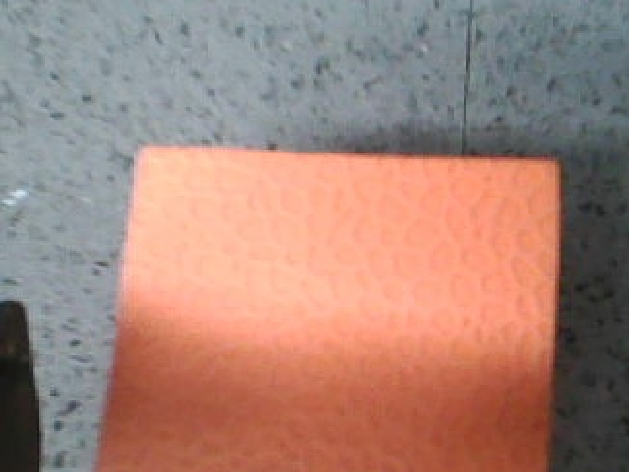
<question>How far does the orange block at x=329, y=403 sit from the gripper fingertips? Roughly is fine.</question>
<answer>1 centimeter, roughly.</answer>
